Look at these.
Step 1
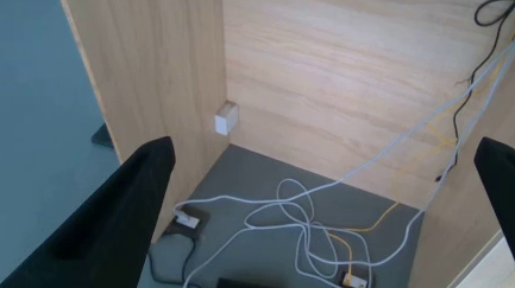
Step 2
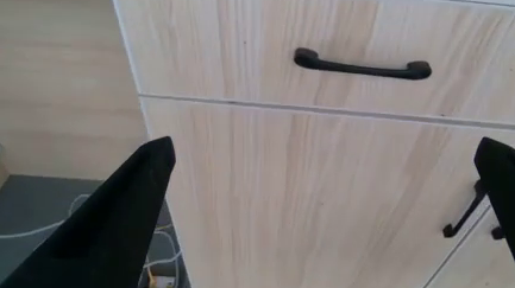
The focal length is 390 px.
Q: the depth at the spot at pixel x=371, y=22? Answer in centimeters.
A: About 35.4 centimeters
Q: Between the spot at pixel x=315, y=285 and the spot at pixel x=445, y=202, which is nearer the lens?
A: The spot at pixel x=445, y=202
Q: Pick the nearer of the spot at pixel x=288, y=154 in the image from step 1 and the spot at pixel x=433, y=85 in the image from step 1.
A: The spot at pixel x=433, y=85 in the image from step 1
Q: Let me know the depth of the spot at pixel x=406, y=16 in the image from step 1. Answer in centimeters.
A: About 92.6 centimeters
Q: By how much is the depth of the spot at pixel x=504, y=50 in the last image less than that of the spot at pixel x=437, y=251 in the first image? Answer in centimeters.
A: 60.1 centimeters
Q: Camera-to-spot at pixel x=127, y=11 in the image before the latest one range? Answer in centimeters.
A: About 75.0 centimeters
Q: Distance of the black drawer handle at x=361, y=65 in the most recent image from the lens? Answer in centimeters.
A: About 38.7 centimeters
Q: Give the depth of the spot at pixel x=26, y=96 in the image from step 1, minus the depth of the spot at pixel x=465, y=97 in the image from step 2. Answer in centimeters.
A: 129.8 centimeters
